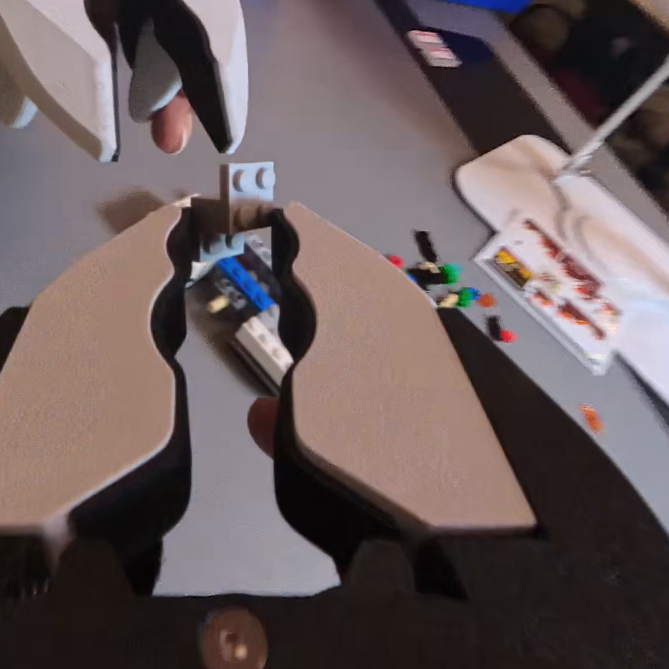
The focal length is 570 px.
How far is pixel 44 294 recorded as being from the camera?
90 mm

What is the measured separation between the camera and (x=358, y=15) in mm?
492

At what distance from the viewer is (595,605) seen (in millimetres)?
66

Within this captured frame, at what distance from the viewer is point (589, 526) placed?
0.073m

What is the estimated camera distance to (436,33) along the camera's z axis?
0.550m

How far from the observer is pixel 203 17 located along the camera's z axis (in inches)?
5.46

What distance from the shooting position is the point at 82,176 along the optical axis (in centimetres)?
25.4

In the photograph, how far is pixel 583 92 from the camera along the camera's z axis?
6.621 feet
